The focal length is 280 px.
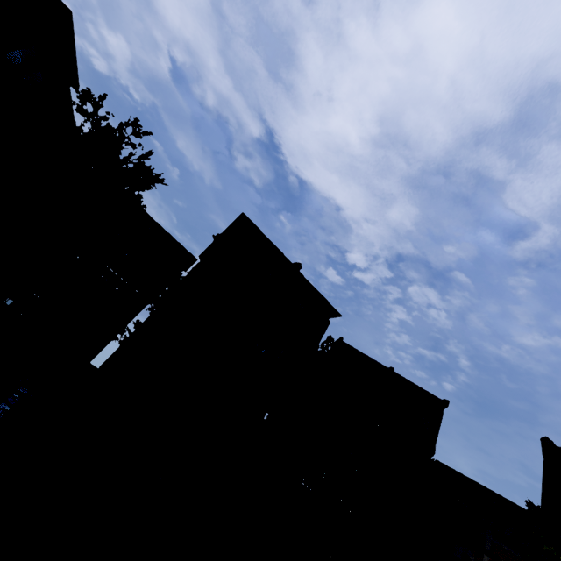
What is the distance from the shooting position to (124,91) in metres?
78.0

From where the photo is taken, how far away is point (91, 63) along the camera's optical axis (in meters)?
73.7

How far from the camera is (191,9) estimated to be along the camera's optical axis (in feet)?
257

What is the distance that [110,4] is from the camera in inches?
2840

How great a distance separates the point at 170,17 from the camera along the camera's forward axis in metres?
77.4

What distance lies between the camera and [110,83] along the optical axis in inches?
3004

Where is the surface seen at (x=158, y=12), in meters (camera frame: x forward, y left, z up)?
(76.31, 33.27, 72.85)

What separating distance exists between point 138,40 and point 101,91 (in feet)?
56.6

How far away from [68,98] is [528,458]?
122 m

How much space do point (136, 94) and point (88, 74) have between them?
11428 millimetres

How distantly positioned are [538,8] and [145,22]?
110 meters

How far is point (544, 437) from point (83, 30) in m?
115

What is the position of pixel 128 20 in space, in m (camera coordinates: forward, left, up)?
(74.62, 40.46, 69.14)

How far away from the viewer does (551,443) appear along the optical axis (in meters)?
21.4

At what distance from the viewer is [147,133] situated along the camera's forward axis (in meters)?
11.6

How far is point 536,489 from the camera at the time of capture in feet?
249

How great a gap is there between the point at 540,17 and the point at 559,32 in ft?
23.2

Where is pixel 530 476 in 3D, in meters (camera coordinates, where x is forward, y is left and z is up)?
(77.44, -69.09, -54.09)
